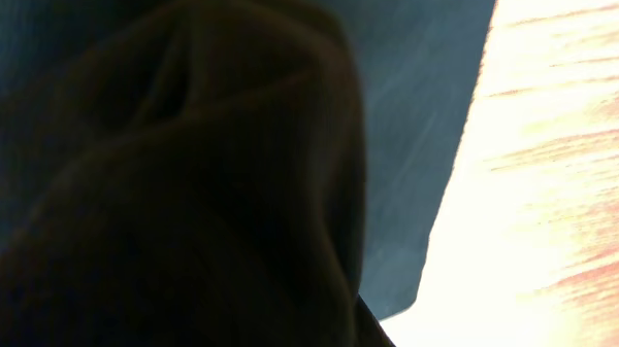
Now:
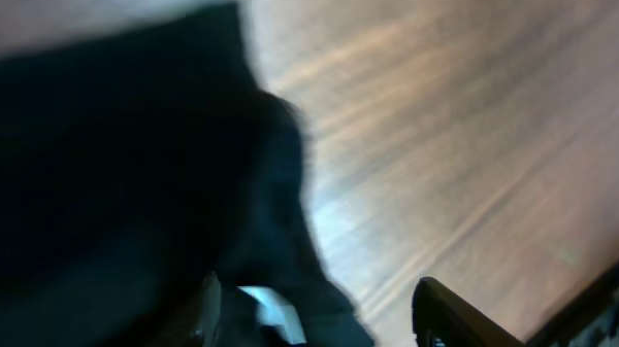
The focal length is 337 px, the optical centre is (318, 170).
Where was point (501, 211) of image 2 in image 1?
out of view
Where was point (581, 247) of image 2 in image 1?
out of view
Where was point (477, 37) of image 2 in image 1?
out of view
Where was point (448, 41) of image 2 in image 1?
out of view
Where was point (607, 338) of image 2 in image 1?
out of view
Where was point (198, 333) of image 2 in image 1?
on the gripper
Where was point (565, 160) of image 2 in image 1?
out of view
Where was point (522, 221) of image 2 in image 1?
out of view
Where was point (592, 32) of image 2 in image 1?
out of view
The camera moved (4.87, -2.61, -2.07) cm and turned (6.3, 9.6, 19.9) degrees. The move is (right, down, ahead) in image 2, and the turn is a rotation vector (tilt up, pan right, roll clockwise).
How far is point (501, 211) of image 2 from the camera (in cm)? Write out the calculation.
In image 1: out of view, so can't triangulate
Depth ~ 27.6 cm
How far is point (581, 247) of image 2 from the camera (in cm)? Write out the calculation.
In image 1: out of view, so can't triangulate
Depth ~ 34.3 cm
